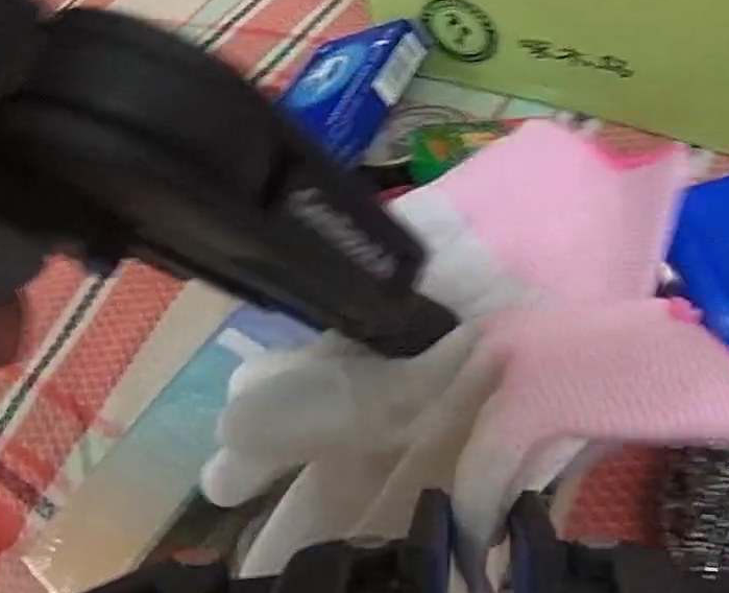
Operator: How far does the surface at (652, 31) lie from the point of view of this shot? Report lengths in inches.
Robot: 10.0in
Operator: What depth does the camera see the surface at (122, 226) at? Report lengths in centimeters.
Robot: 13.1cm
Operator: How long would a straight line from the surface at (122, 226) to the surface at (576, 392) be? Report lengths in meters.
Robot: 0.088m
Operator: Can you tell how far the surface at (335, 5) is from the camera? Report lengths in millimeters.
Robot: 395mm
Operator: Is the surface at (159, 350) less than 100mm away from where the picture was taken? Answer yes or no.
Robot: no
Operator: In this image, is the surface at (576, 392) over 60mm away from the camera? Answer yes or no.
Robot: yes
